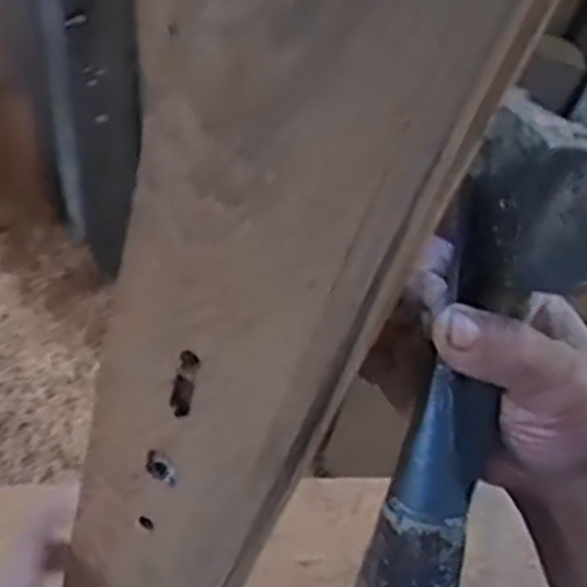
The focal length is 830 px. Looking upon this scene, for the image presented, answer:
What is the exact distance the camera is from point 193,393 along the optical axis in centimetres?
40.5

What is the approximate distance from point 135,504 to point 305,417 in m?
0.158

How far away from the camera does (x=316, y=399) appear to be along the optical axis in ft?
1.212

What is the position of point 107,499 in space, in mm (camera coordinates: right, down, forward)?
(-113, 125, 490)

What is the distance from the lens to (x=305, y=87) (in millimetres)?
284

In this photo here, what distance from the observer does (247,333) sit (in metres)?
0.364

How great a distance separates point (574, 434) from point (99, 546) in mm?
311

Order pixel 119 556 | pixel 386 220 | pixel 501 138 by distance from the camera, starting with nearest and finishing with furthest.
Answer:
1. pixel 386 220
2. pixel 501 138
3. pixel 119 556

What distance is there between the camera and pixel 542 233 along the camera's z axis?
328 millimetres

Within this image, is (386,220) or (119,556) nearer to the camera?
(386,220)

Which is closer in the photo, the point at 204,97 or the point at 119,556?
the point at 204,97

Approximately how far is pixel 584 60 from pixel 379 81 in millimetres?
1020

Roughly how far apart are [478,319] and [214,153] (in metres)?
0.121

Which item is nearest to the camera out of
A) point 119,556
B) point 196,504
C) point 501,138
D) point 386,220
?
point 386,220

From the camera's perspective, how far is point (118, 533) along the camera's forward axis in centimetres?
50.8

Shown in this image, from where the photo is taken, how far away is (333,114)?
0.287 metres

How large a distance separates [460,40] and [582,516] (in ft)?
0.781

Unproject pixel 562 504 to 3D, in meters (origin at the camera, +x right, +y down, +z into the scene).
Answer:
(0.118, 0.095, 0.396)

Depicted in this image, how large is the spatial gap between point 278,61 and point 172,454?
23.8 centimetres

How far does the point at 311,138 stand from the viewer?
296mm

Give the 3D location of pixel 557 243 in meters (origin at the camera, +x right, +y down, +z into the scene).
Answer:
(0.095, -0.018, 0.326)

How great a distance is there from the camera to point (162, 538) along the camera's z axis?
0.487 metres
